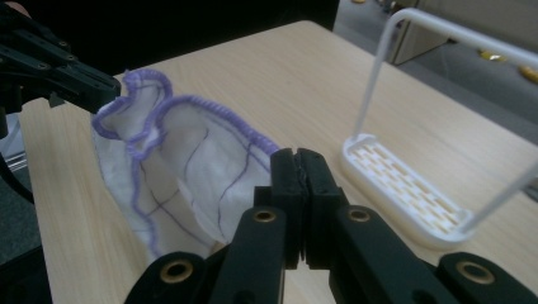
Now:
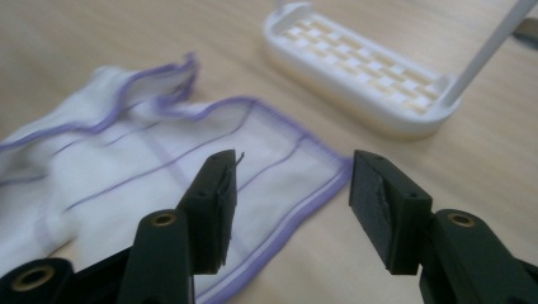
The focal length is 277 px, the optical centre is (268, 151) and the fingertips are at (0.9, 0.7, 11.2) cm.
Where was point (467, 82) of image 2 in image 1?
[481, 219]
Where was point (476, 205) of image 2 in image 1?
out of view
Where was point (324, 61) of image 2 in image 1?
[380, 179]
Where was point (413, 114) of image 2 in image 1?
[438, 232]
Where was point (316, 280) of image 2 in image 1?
out of view
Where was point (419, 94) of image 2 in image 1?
[445, 218]
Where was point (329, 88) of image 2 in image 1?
[381, 199]
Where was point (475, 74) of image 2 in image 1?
[488, 213]
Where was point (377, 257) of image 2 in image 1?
out of view
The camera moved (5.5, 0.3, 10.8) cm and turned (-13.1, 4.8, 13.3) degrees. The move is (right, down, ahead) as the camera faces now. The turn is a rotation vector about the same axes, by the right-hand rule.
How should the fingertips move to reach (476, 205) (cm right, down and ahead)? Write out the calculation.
Match in image 1: out of view, so can't triangulate
Depth ≈ 18.0 cm
Right of the camera ≈ 13.7 cm
Down from the camera ≈ 3.6 cm
Offset = (right, down, depth) - fingertips = (13.7, 3.6, 18.0) - (0.9, 0.7, 11.2) = (12.8, 2.9, 6.8) cm
Between the fingers? no
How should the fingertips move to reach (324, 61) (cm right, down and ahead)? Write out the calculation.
Match in image 1: (380, 179)
Lens distortion: small
Without the rotation = (380, 179) rotated by (13.1, -4.8, -13.3) degrees = (351, 92)
Disparity in y = 92 - 61 = 31 px
Pixels from centre = 92 - 151 = -59 px
Depth = (focal length × move down - pixels from centre × move ahead) / disparity = (277 × 0.3 - (-59) × 10.8) / 31 = (83.1 - (-637.2)) / 31 = 720.3 / 31 = 23.2 cm
Right of the camera = (x - centre x) × depth / focal length = (324 - 268) × 23.2 / 277 = 4.7 cm
Down from the camera = (y - centre y) × depth / focal length = (61 - 151) × 23.2 / 277 = -7.5 cm
Offset = (right, down, depth) - fingertips = (4.7, -7.5, 23.2) - (0.9, 0.7, 11.2) = (3.8, -8.2, 12.0) cm
Between the fingers? no
